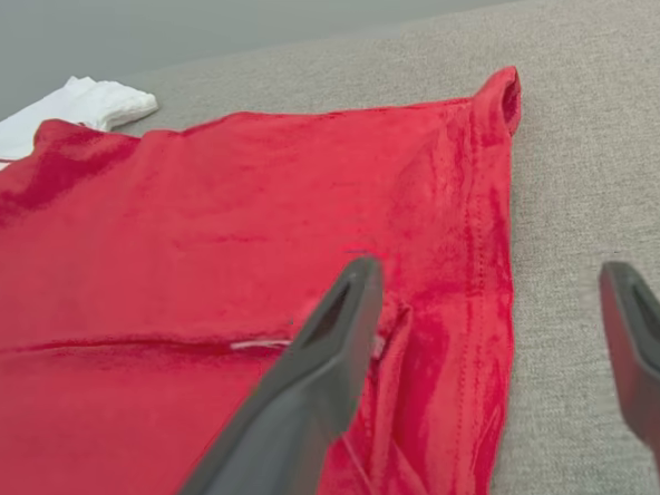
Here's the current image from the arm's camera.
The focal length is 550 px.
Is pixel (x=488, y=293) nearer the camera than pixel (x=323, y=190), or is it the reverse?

pixel (x=488, y=293)

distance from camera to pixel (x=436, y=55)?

32.9 centimeters

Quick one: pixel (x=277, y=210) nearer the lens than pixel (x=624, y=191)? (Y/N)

N

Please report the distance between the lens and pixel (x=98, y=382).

23.4 centimeters

